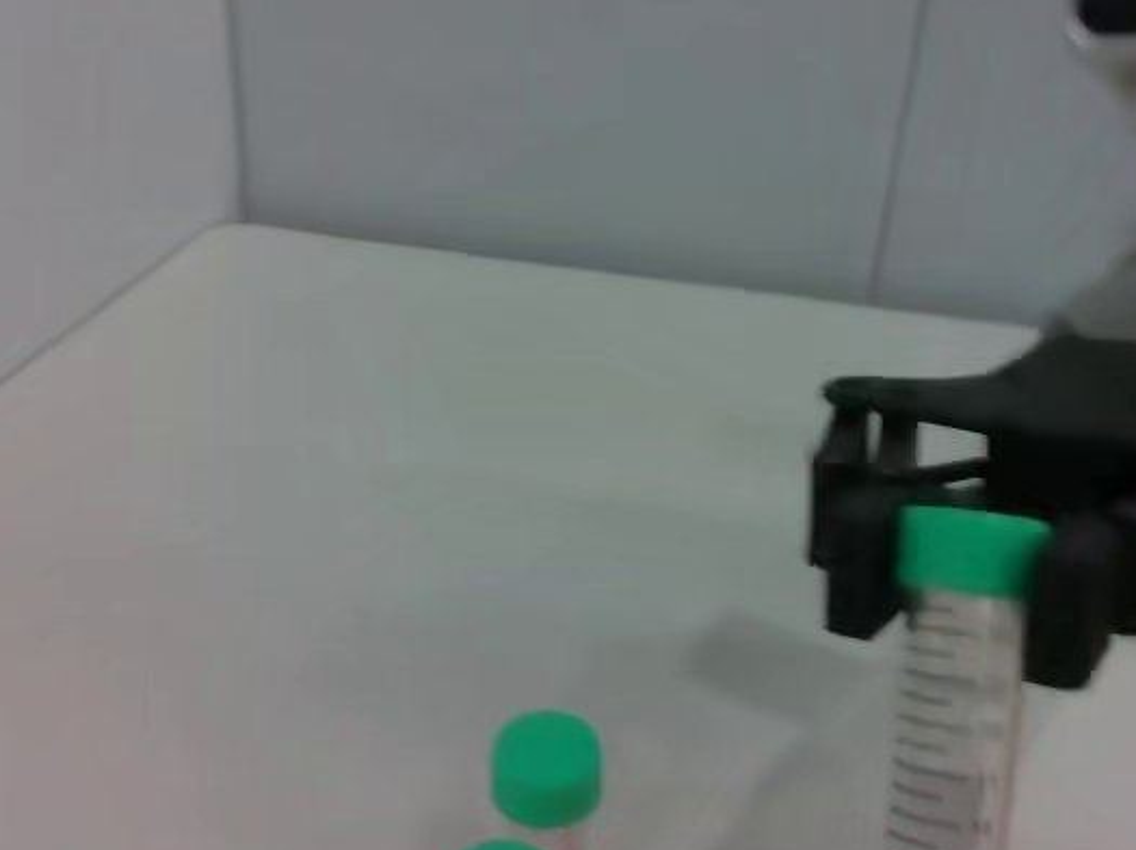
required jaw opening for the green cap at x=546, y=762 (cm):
2.0
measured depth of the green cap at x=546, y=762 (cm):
24.0
